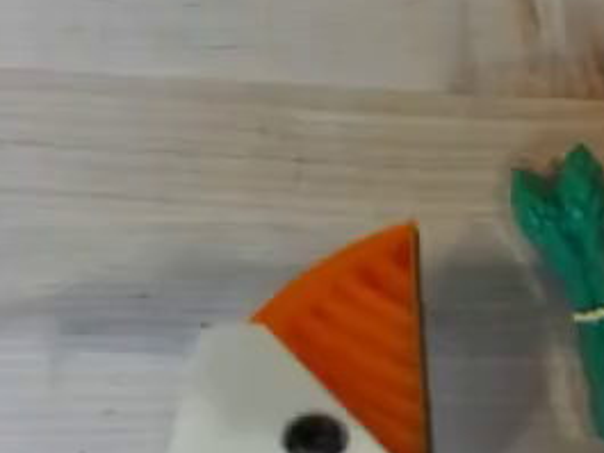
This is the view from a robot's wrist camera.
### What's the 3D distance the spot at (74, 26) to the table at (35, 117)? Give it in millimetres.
26 mm

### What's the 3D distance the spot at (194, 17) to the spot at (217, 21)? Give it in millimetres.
6 mm

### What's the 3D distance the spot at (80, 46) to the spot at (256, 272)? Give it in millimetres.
74 mm

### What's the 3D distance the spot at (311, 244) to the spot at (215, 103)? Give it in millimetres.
45 mm

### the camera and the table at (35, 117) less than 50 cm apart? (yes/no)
yes

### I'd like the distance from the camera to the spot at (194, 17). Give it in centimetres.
23.0 cm

